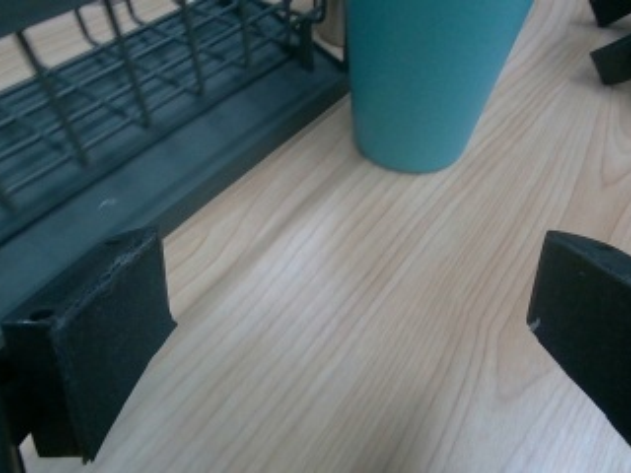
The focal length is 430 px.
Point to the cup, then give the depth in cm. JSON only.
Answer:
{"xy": [428, 79], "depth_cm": 16.9}

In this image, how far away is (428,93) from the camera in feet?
0.571

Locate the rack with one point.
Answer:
(77, 168)

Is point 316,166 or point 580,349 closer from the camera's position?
point 580,349

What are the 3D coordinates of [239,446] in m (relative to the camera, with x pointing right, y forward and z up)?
(-0.024, 0.133, -0.066)

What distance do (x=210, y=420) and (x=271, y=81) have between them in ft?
0.556

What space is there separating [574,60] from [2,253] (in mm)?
336

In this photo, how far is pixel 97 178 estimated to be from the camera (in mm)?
177

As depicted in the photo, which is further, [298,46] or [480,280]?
[298,46]

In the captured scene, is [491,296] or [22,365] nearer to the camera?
[22,365]

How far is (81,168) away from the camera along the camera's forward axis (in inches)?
6.98

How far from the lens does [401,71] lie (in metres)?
0.170

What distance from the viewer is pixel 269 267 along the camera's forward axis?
0.579 feet

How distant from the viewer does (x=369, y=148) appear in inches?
8.31

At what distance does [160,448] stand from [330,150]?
6.07 inches

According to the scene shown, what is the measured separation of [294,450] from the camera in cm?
13.2

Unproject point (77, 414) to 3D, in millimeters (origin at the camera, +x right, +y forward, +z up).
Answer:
(-36, 64, -27)

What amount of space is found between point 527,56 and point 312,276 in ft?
0.744

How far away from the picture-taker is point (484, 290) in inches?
6.65
